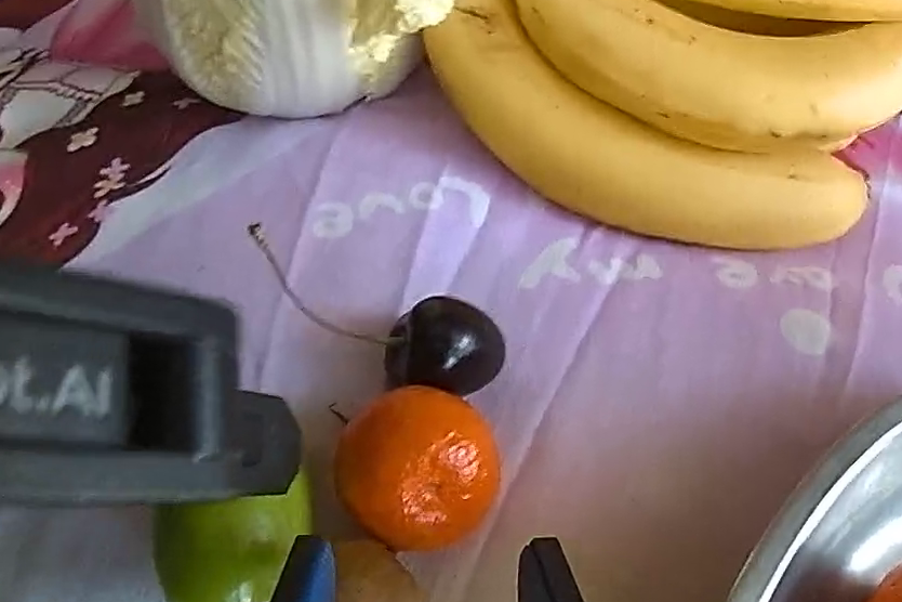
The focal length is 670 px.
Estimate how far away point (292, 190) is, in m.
0.21
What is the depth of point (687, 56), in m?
0.17
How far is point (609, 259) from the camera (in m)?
0.20
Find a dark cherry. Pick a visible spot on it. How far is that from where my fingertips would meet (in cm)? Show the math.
Where the fingertips would meet: pixel (424, 562), depth ≈ 12.9 cm
Dark cherry: pixel (446, 341), depth ≈ 16.0 cm
Ahead = object depth - fingertip depth = 16.0 - 12.9 = 3.1 cm
Right of the fingertips ≈ 0.5 cm
Down from the fingertips ≈ -4.6 cm
Distance = √(ahead² + right² + down²) = √(3.1² + 0.5² + (-4.6)²) = 5.6 cm
